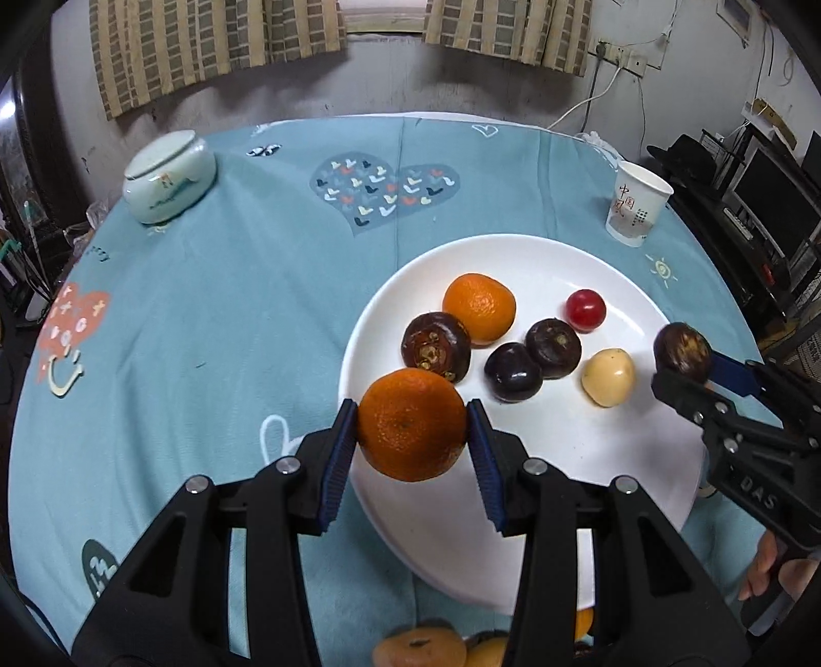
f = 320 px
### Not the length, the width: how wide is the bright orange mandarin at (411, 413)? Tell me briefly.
I'd say 3.9 centimetres.

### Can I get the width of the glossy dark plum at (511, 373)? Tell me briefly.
Around 3.1 centimetres, I'd say.

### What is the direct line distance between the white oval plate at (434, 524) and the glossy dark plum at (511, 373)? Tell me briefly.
roughly 9.4 centimetres

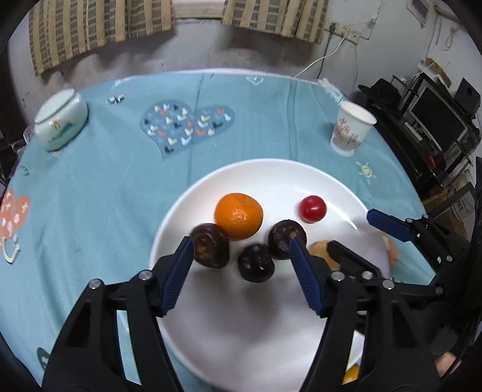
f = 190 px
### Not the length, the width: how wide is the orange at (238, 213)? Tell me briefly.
I'd say 4.5 centimetres.

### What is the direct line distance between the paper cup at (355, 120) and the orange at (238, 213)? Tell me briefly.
roughly 23.6 centimetres

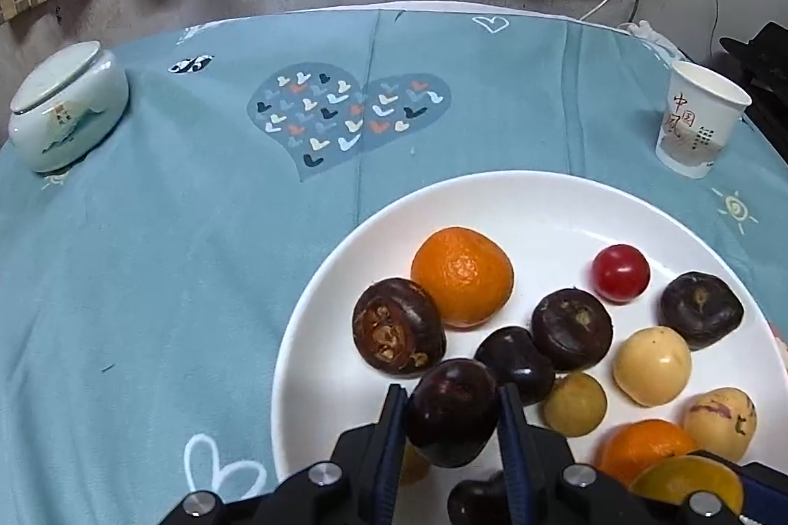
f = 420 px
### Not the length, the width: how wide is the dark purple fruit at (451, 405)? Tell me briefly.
I'd say 2.5 centimetres.

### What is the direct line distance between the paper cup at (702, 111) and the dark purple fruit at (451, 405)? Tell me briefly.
roughly 29.2 centimetres

